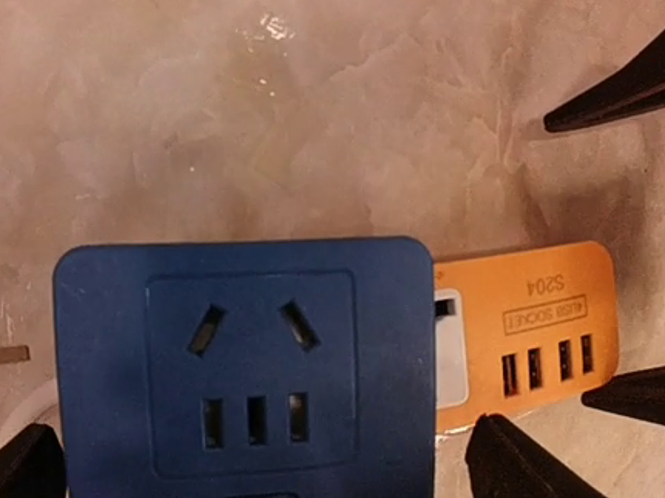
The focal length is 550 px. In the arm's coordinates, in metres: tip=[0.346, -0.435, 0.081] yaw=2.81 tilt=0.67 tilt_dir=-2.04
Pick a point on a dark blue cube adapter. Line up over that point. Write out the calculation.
Dark blue cube adapter: at (247, 383)
Spot straight below the gripper: (264, 452)
Gap right in the image ~ -0.005 m
Gap up in the image ~ 0.017 m
Image right, in the arm's axes = (cos(yaw), sin(yaw)) = (cos(2.81), sin(2.81)) = (-0.946, 0.326)
Image up, in the arm's axes = (-sin(yaw), cos(yaw)) = (-0.326, -0.946)
Move = gap right * image right + gap up * image up = -0.005 * (-0.946, 0.326) + 0.017 * (-0.326, -0.946) = (-0.001, -0.018) m
Goal = tip + move = (0.346, -0.435) + (-0.001, -0.018) = (0.345, -0.453) m
Length of the move = sqrt((-0.001)**2 + (-0.018)**2) = 0.018 m
Lined up before moving (within 0.02 m)? 0.018 < 0.02, so yes
